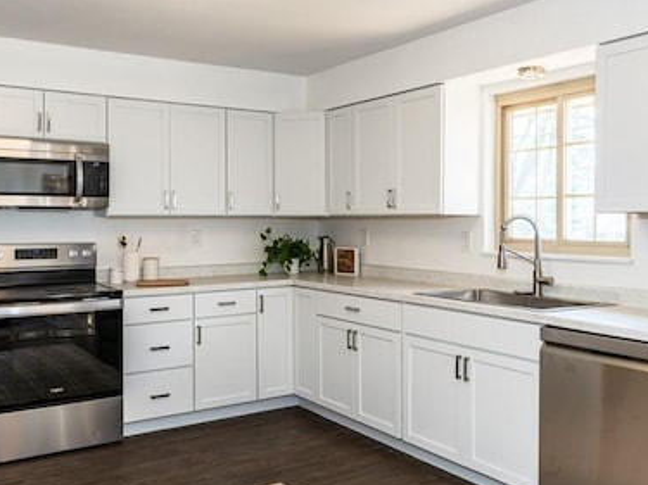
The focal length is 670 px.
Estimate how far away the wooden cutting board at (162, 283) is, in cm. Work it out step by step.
Endpoints: (136, 282), (189, 282)
Actual size ≈ 34.5 cm
Apparent size = 189 - 136 = 53 px
Distance from the camera = focal length × actual size / apparent size = 670 × 34.5 / 53 = 436.1 cm
